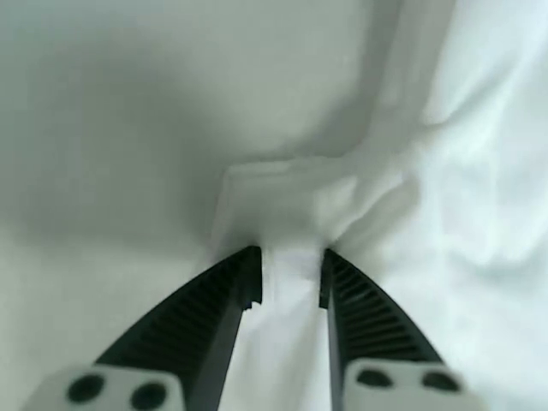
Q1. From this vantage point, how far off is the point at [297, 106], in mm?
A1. 110mm

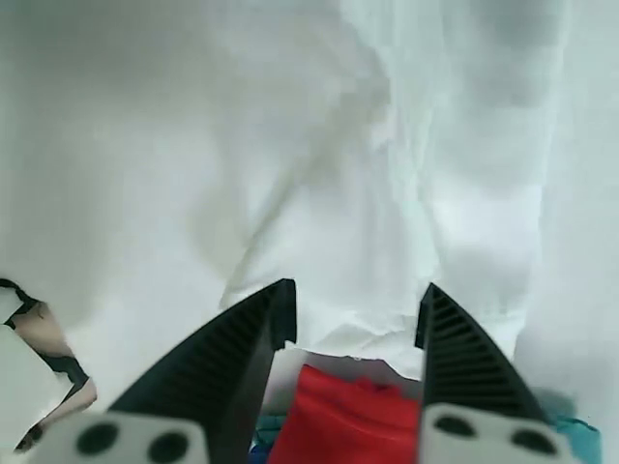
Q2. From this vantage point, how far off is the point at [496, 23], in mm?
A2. 145mm

